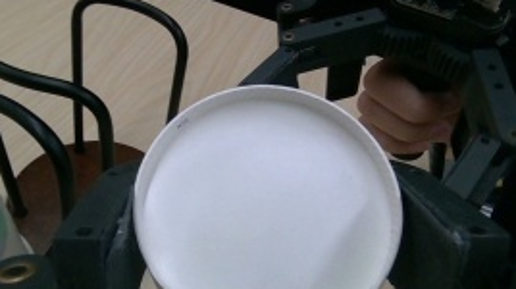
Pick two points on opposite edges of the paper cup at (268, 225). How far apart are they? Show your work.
Real size ≈ 5.1 cm
Edge pixels: (151, 270), (394, 177)
Size in the image = √((394 - 151)² + (270 - 177)²) = 260 px
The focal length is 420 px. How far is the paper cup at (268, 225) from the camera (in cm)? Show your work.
Depth = focal length · real size / size in the image = 420 · 5.1 / 260 = 8.2 cm
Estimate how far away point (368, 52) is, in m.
0.20
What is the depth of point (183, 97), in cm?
38.7
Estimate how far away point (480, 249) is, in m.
0.07
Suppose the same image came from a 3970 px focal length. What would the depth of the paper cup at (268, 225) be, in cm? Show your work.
Depth = focal length · real size / size in the image = 3970 · 5.1 / 260 = 77.9 cm
